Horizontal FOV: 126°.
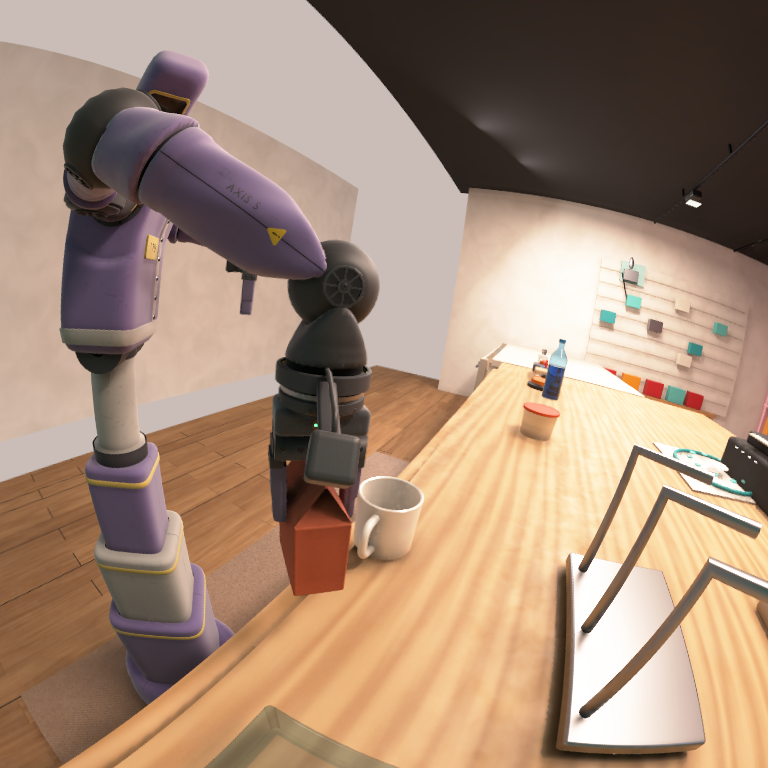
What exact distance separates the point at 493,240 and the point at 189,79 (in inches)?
197.60

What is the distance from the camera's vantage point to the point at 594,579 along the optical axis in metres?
0.374

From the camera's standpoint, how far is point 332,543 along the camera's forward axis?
255 millimetres

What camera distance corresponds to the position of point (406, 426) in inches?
143.88

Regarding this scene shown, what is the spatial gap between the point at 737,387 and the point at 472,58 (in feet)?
18.378

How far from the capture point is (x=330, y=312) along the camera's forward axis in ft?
0.685

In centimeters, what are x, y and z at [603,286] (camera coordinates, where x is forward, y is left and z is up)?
(408.4, -307.6, 136.6)

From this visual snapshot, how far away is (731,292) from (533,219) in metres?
3.376

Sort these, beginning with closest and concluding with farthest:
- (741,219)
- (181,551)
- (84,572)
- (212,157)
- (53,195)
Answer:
(212,157), (181,551), (84,572), (53,195), (741,219)

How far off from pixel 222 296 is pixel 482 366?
299.9cm

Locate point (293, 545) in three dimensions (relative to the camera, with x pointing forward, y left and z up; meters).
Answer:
(0.243, 0.070, -0.124)

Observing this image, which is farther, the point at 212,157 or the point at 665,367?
the point at 665,367

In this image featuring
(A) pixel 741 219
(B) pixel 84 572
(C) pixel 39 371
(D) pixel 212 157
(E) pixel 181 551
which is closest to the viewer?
(D) pixel 212 157

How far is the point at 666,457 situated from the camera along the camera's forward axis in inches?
12.39

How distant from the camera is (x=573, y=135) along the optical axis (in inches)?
92.74

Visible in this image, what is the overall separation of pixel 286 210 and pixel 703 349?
578.7 cm

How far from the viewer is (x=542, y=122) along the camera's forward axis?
2.319 m

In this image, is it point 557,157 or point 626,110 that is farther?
point 557,157

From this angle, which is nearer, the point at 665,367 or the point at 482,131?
the point at 482,131

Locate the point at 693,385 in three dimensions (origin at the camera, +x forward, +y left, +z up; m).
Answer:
(3.686, -4.534, -0.022)

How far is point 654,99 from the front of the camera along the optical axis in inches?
53.33

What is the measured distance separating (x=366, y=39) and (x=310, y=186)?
3.115m

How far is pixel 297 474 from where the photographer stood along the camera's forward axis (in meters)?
0.282
